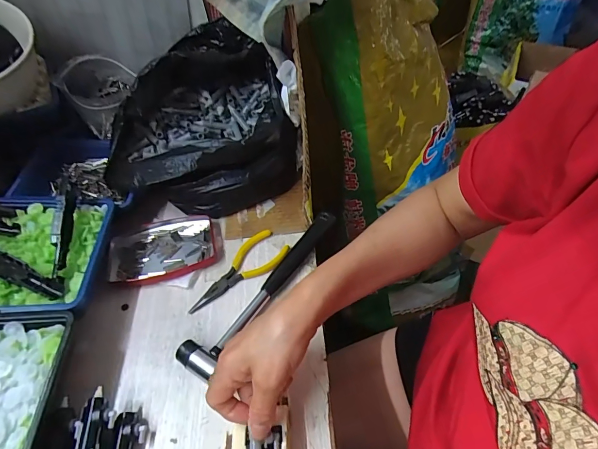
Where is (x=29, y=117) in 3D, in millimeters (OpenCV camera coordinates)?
(-341, -135, 485)

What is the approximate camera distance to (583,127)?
0.650 ft

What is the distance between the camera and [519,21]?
57.27 inches

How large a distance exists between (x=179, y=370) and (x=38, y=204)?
0.823ft

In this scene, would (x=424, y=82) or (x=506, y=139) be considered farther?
(x=424, y=82)

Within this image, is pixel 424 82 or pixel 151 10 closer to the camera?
pixel 151 10

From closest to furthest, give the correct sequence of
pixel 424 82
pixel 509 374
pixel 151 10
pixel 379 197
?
pixel 509 374
pixel 151 10
pixel 424 82
pixel 379 197

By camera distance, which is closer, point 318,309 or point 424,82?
point 318,309

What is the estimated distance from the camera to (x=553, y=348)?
0.674 feet

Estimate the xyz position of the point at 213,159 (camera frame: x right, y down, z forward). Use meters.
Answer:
(-0.099, -0.076, 0.438)

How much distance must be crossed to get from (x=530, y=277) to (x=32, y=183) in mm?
555

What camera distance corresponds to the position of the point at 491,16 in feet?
4.892

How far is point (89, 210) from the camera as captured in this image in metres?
0.430

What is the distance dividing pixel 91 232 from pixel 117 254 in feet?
0.149

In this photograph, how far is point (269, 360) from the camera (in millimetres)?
273

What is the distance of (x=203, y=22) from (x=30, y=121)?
0.263 metres

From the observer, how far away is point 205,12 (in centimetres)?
51.9

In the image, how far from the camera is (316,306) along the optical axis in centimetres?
29.0

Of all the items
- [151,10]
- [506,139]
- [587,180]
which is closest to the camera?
[587,180]

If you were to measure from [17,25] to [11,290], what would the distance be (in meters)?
0.332

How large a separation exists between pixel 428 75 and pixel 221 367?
0.538m

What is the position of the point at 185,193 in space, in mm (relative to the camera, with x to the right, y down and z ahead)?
(-140, -38, 465)

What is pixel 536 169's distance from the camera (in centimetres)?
24.0
